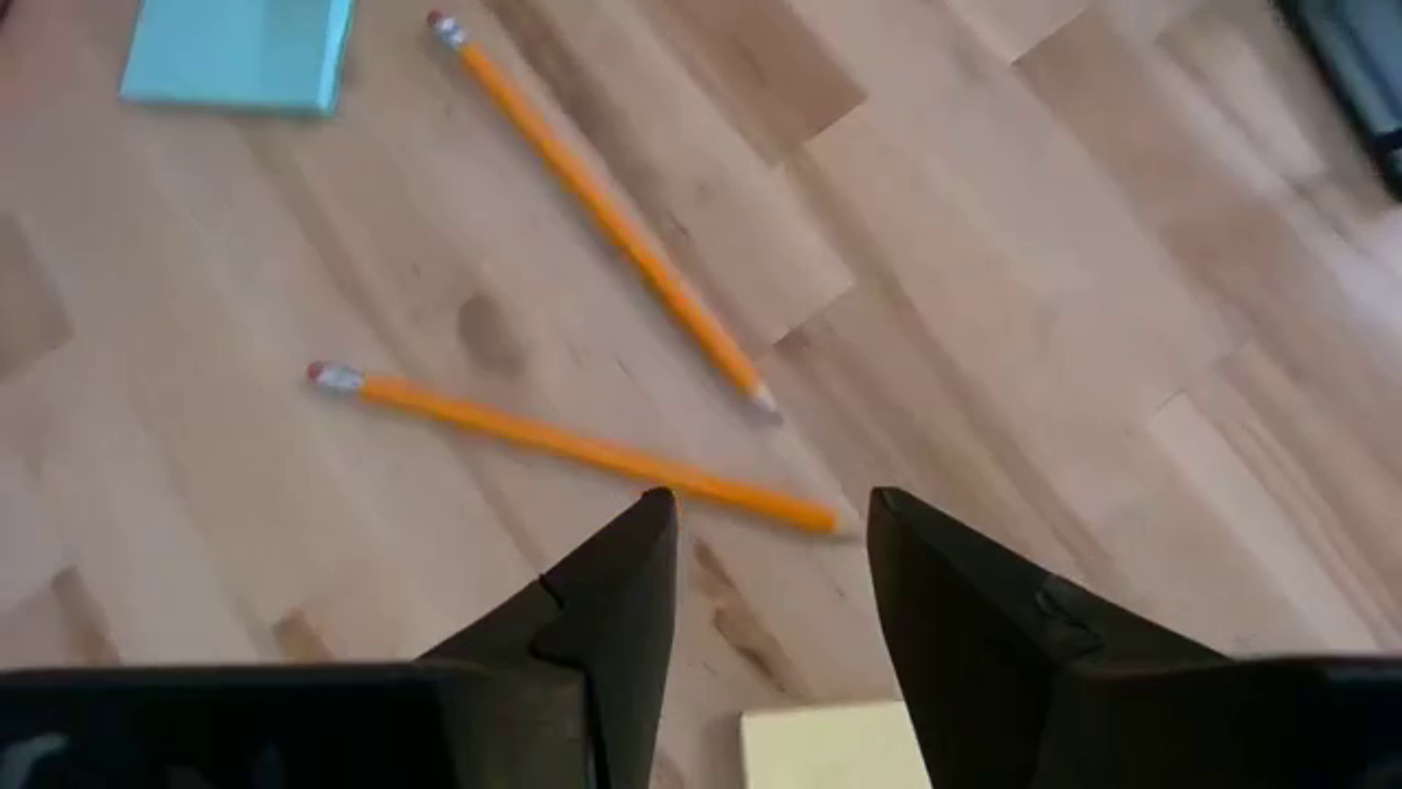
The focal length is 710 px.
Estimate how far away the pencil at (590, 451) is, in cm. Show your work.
True span ≈ 17.9 cm
Endpoints: (310, 369), (836, 523)
Span in the image = √((836 − 310)² + (523 − 369)²) = 548 px
Depth = focal length × true span / span in the image = 710 × 17.9 / 548 = 23.2 cm
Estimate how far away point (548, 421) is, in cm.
23.1
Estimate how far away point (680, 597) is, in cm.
21.9
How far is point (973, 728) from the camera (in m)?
0.074
